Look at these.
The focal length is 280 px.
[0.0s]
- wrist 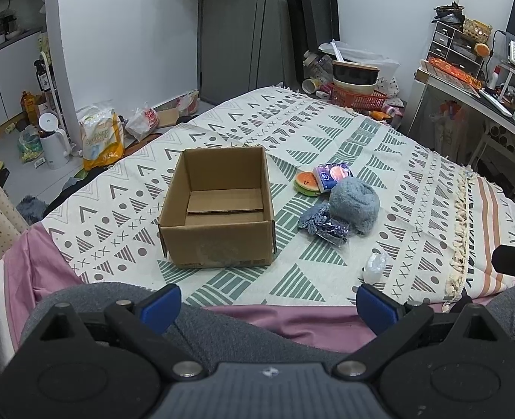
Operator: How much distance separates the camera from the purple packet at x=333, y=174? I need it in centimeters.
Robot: Around 50.0 cm
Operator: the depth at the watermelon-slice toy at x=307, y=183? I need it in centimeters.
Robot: Around 51.2 cm
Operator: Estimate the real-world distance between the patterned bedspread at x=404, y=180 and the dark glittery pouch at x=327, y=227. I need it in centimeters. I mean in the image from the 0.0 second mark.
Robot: Around 29.3 cm
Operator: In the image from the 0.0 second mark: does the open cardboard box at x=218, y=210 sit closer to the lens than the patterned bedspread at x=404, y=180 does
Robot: Yes
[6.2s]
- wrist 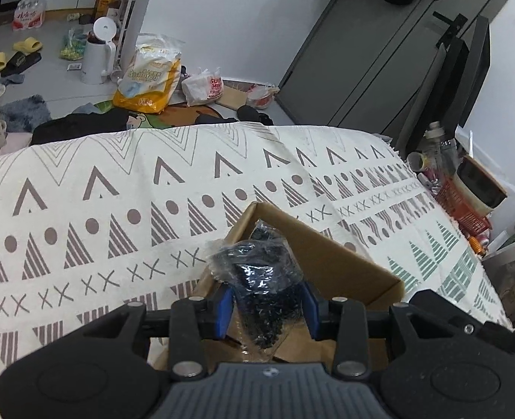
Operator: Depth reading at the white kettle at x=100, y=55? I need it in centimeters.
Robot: Around 90.3 cm
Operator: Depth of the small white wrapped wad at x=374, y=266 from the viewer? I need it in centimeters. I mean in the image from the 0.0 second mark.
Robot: Around 37.3 cm
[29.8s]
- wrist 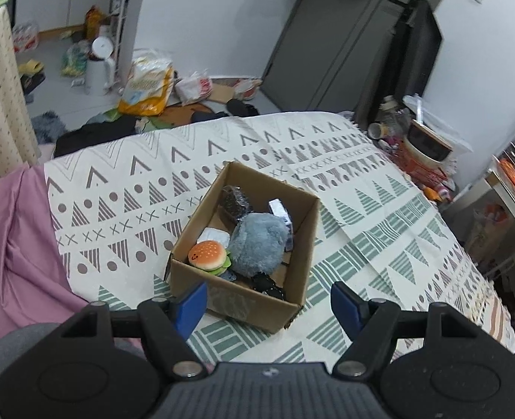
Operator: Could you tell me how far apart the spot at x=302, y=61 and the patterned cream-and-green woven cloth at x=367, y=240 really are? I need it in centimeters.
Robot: Around 130.9 cm
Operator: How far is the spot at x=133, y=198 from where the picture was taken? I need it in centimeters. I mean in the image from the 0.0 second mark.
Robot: Around 51.1 cm
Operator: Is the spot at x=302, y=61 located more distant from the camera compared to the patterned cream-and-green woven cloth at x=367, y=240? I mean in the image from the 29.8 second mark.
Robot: Yes
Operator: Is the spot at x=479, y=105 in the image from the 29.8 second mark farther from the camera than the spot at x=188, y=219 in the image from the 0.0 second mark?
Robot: Yes
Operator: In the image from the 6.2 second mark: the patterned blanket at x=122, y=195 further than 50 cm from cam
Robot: No
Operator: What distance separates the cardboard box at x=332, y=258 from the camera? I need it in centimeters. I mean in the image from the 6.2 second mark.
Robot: Around 22.2 cm
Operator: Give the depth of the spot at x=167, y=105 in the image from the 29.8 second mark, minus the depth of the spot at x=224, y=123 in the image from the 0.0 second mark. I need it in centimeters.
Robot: 58.5 cm
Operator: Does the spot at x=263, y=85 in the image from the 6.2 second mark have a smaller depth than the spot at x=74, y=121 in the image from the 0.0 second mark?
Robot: No
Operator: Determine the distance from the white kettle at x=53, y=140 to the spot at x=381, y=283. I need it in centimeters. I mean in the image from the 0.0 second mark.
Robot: Around 151.2 cm
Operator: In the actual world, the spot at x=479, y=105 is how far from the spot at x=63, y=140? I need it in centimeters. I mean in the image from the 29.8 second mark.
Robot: Around 160.6 cm
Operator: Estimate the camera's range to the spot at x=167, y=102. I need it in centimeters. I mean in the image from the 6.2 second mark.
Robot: Around 103.6 cm
